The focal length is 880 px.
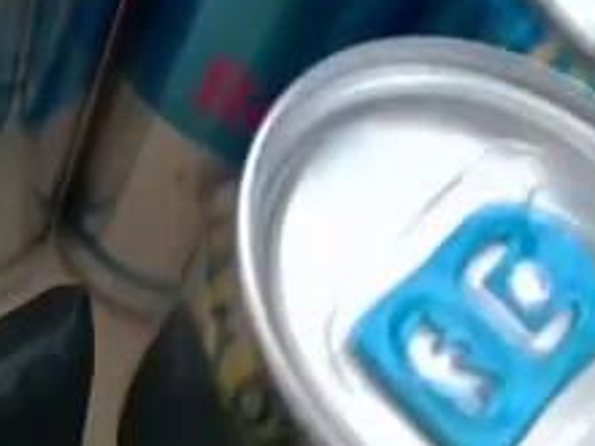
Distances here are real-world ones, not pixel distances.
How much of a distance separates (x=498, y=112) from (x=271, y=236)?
0.082 feet

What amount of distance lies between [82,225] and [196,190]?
0.035 m

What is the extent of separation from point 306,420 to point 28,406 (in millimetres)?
36

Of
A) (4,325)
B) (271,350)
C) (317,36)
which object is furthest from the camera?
(317,36)

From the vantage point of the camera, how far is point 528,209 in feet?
0.244

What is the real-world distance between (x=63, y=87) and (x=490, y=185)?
8.8cm

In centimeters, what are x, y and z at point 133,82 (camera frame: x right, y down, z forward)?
(-2.9, -2.5, 15.5)

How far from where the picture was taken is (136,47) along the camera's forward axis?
151 millimetres

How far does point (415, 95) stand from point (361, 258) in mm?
16

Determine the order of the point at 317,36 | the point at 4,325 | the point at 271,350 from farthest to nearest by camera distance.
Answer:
the point at 317,36 > the point at 4,325 > the point at 271,350

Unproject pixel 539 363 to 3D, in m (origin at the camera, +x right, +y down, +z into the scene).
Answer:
(0.019, 0.011, 0.069)

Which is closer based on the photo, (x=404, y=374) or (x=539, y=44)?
(x=404, y=374)

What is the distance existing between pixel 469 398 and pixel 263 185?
2.3 centimetres

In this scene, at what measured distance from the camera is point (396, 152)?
75 millimetres

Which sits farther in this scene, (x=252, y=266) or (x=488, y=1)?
(x=488, y=1)

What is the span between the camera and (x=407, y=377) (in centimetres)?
6.6

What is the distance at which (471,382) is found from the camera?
0.221 feet

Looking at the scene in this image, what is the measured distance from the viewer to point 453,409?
0.217ft

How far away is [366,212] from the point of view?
0.073m

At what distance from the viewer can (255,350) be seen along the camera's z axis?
66 mm

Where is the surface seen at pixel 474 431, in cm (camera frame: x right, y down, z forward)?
(1.3, 1.5, 6.5)

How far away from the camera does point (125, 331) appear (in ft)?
0.640
